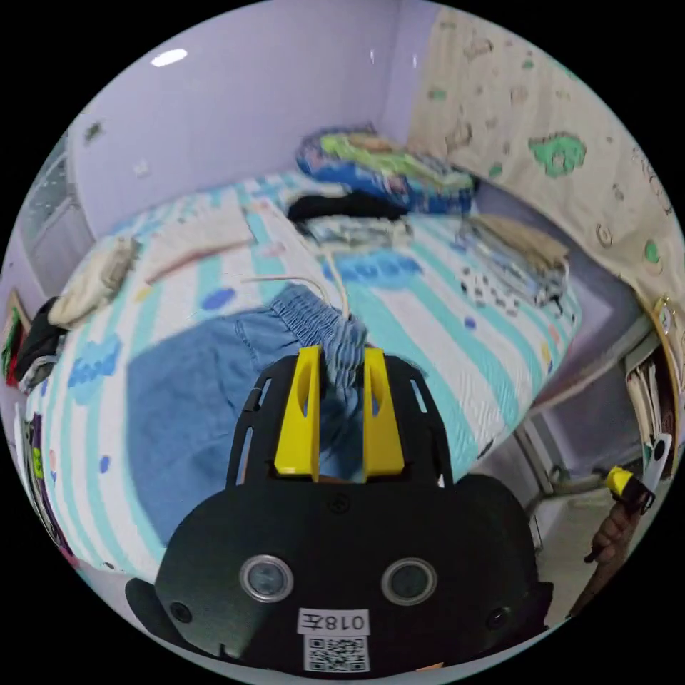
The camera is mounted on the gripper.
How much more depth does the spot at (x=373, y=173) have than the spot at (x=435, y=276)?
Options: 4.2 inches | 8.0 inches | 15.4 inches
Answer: 8.0 inches
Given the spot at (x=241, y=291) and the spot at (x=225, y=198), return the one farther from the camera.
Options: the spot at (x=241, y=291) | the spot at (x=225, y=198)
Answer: the spot at (x=225, y=198)
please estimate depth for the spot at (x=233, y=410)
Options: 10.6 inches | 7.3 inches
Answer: 10.6 inches
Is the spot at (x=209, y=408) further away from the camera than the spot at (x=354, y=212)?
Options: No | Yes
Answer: No
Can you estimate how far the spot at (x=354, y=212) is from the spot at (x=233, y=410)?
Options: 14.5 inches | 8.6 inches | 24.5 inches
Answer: 24.5 inches
